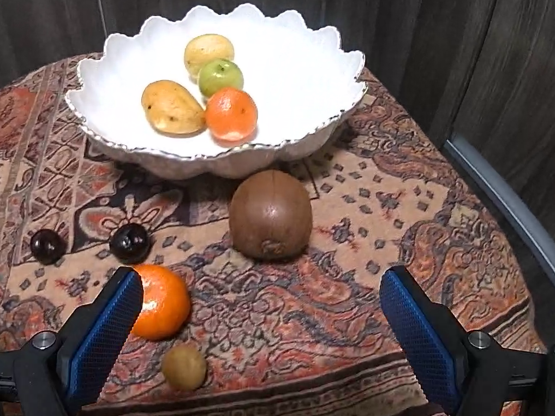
Operator: Going by the image alone, is the orange at (163, 316) on the right or the left of the cloth at (311, 410)?
Robot: left
Operator: Which direction, right or left, gets the orange at (163, 316) over to the white scalloped bowl at (303, 82)?
Robot: right
Operator: Seen from the camera, does the cloth at (311, 410) appear farther or closer than the white scalloped bowl at (303, 82)?
Robot: closer
Operator: Down or up in the picture: which way must the cloth at (311, 410) go to end up at the white scalloped bowl at (303, 82)?
Robot: up
Operator: In the frame, is the kiwi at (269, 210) to the right or to the left of the orange at (163, 316)?
Robot: right
